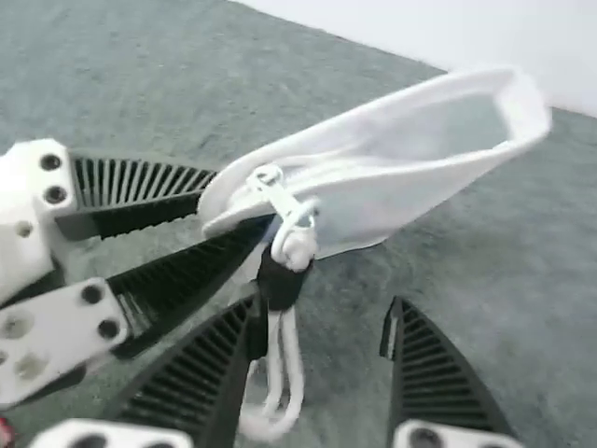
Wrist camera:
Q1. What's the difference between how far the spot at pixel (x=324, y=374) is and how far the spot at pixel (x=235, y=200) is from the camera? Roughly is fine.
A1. 111 millimetres

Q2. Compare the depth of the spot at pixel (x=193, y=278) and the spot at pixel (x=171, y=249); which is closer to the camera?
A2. the spot at pixel (x=193, y=278)

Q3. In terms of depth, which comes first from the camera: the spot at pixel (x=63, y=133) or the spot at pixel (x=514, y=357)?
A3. the spot at pixel (x=514, y=357)

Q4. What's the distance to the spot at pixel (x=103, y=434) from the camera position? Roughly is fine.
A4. 72 millimetres

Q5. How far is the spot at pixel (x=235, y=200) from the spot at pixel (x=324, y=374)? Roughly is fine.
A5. 163 millimetres

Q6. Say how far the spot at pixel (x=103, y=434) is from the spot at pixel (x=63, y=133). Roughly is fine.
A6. 415 millimetres

